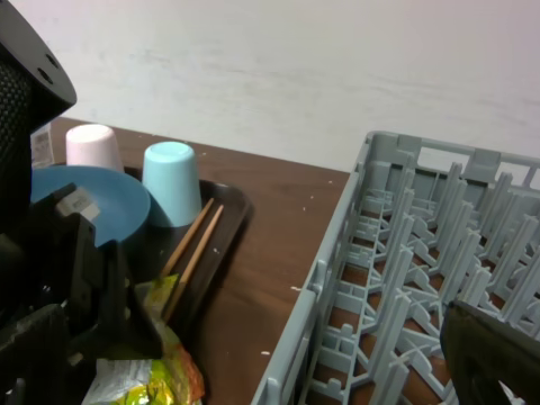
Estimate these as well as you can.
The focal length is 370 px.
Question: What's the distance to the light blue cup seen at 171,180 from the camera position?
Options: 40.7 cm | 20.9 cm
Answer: 40.7 cm

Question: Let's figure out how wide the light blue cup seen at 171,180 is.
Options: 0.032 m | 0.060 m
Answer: 0.060 m

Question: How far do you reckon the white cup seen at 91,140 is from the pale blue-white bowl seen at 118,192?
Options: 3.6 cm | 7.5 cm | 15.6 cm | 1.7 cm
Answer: 7.5 cm

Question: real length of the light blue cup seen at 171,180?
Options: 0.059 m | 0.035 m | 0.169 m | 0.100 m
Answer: 0.100 m

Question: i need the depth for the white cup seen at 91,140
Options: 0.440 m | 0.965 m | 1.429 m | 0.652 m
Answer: 0.440 m

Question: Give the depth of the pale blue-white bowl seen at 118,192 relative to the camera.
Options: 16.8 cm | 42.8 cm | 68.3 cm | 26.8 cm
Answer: 42.8 cm

